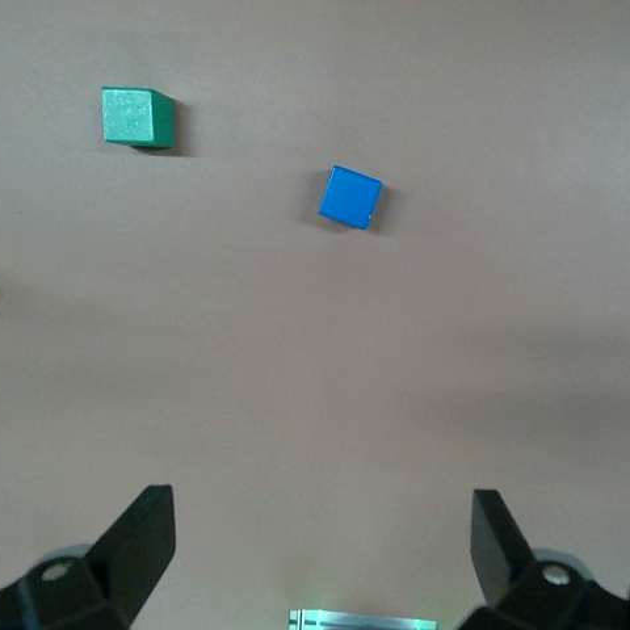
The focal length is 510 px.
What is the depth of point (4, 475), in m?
0.63
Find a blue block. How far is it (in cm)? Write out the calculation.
Pixel: (351, 196)
Edge pixels: (325, 189), (375, 206)
Span in pixels = √((375 - 325)² + (206 - 189)²) = 53 px
Real span ≈ 5.1 cm
Depth = focal length · real span / span in pixels = 510 · 5.1 / 53 = 49.1 cm
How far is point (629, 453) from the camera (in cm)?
60.9
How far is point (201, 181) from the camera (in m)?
0.54
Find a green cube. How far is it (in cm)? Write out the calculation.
Pixel: (138, 114)
Edge pixels: (103, 117), (172, 117)
Span in pixels = 172 - 103 = 69 px
Real span ≈ 6.4 cm
Depth = focal length · real span / span in pixels = 510 · 6.4 / 69 = 47.3 cm
